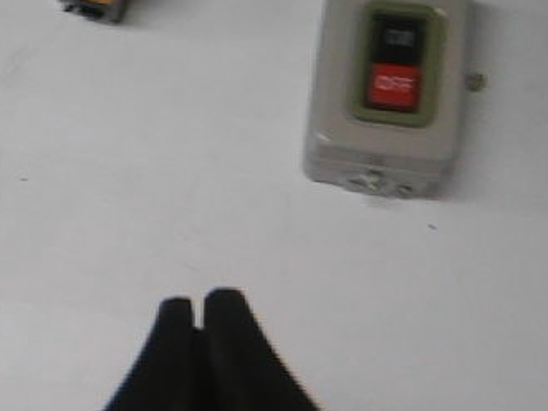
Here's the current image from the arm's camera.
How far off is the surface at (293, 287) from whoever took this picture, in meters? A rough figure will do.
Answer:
0.35 m
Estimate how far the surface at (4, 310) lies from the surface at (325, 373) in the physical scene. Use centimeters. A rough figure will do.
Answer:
14 cm
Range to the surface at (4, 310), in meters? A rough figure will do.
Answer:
0.34 m
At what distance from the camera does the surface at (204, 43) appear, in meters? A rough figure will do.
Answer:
0.38 m
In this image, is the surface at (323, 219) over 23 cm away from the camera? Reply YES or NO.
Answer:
YES
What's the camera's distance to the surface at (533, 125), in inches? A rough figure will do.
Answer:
15 in
